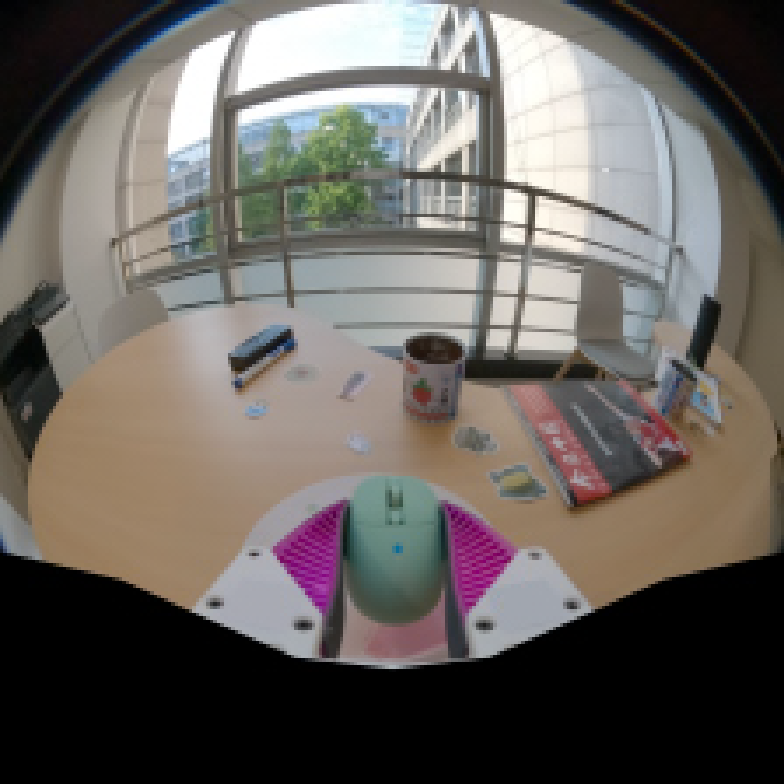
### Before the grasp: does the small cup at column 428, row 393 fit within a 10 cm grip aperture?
yes

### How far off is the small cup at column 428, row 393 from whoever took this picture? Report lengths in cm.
~34.0 cm

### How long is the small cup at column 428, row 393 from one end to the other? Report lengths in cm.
~10.6 cm

